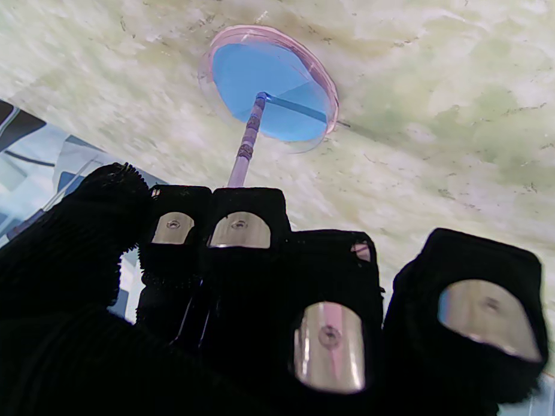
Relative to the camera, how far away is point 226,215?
0.261 ft

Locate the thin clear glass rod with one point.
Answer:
(245, 143)

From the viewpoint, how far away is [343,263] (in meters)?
0.071

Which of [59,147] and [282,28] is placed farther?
[59,147]

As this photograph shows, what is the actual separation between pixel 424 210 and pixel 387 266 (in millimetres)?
134

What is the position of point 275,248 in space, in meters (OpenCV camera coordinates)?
(-0.001, 0.009, 0.073)

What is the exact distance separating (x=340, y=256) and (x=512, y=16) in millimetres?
112

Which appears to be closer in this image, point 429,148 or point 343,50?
point 343,50

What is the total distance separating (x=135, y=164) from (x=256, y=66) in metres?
0.348

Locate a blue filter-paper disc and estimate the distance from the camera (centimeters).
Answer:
[280, 96], 20.0 centimeters

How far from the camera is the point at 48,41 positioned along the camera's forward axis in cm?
27.5

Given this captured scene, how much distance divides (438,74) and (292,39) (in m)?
0.070

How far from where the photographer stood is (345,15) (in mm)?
144

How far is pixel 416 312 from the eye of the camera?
64 mm

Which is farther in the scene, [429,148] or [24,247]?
[429,148]

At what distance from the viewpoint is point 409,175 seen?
0.709ft

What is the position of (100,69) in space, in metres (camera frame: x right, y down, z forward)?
(-0.157, -0.123, 0.276)

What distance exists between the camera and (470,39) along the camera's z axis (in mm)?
132

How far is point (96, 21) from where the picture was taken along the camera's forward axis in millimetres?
221
